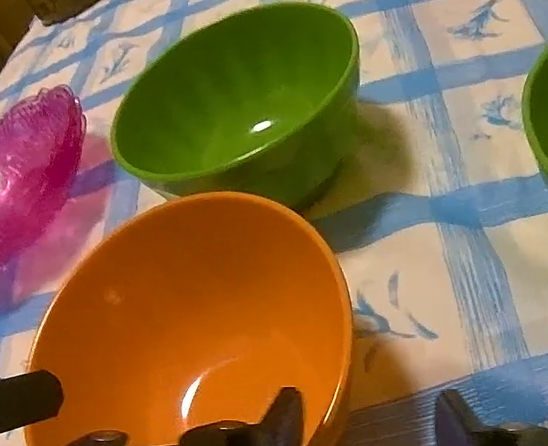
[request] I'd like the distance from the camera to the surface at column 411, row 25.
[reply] 16.1 inches
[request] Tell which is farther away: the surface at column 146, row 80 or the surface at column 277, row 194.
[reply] the surface at column 146, row 80
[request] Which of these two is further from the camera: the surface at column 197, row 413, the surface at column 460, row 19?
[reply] the surface at column 460, row 19
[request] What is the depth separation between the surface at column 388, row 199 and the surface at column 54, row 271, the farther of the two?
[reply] 3.1 inches
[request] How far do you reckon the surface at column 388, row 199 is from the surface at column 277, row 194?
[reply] 2.5 inches
